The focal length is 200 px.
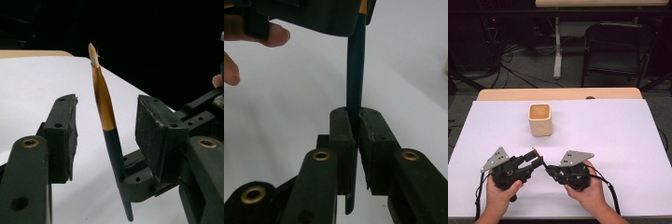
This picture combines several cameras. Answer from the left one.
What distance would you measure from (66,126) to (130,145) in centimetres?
28.1

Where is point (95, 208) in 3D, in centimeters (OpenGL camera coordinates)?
(-1.8, -10.6, -22.1)

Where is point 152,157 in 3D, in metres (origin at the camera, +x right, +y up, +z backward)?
(0.017, -0.020, -0.090)

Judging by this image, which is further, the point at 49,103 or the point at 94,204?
the point at 49,103

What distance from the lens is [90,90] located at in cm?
46.5

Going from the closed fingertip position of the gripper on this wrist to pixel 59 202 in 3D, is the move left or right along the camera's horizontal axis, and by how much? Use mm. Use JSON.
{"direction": "left", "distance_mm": 55}

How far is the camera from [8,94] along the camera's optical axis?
0.331 m

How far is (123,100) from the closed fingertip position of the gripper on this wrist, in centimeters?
37.8

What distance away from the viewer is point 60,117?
7.9 centimetres

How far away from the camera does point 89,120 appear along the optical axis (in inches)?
14.14

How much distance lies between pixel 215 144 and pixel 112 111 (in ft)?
0.149

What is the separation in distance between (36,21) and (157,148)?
1.147 m

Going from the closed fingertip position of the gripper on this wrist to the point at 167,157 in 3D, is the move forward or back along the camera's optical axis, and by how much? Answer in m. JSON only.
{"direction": "back", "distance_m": 0.030}

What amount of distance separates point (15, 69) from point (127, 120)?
0.852 ft

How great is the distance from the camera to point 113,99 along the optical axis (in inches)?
18.52

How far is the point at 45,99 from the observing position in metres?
0.362

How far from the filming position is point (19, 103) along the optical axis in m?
0.324

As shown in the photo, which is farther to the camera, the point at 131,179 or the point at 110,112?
the point at 131,179

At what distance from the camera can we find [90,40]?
4.569 ft

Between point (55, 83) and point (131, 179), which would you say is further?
point (55, 83)

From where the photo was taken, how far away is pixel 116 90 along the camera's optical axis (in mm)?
523

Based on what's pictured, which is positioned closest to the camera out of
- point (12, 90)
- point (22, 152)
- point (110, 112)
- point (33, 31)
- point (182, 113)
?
point (22, 152)

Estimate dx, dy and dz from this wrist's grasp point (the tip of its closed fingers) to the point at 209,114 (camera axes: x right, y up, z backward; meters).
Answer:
(0.078, 0.000, -0.056)

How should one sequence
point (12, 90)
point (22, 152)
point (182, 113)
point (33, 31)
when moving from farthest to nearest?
point (33, 31), point (12, 90), point (182, 113), point (22, 152)

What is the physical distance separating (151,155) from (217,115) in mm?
102

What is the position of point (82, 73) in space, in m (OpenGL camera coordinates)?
(-0.079, 0.103, -0.536)

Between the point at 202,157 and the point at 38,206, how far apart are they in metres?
0.053
